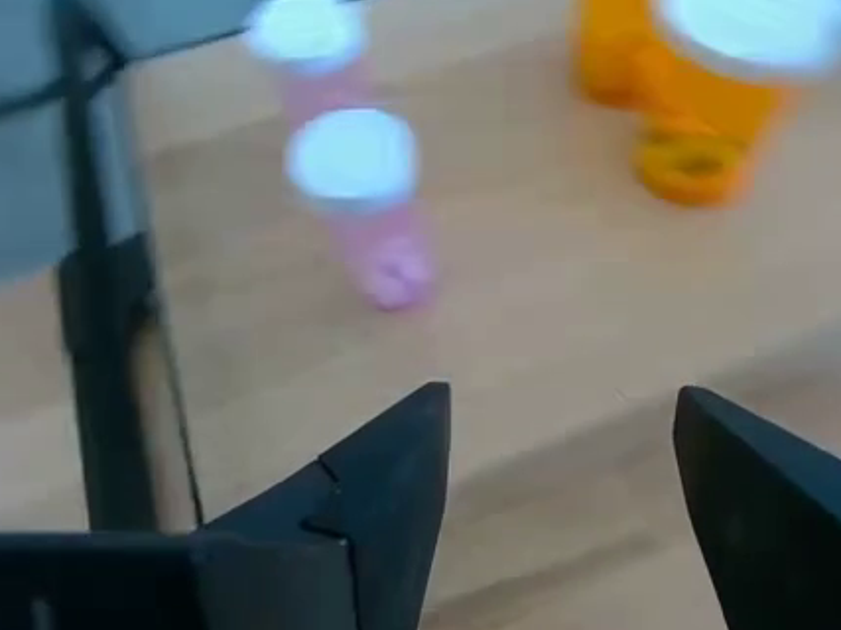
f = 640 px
[request] In a mirror-image copy of the picture, is the pink bottle at (351, 162) farther left than the yellowish bottle at (613, 8)?
[A] yes
[B] no
[reply] [B]
[request] Suppose a cable pulls the pink bottle at (351, 162) and the yellowish bottle at (613, 8) toward the lens at the same speed. Does the yellowish bottle at (613, 8) arrive first?
[A] yes
[B] no
[reply] [B]
[request] Which of the pink bottle at (351, 162) or the yellowish bottle at (613, 8) would a wiper moving downward from the image's top border reach sooner?
[A] the pink bottle
[B] the yellowish bottle
[reply] [B]
[request] Which edge of the image, left or right, is the gripper closer to than the pink bottle at (351, 162) is?
[A] right
[B] left
[reply] [A]
[request] If a flash went off at the camera, which object would its light reach first, the pink bottle at (351, 162) or the yellowish bottle at (613, 8)?
[A] the yellowish bottle
[B] the pink bottle
[reply] [B]
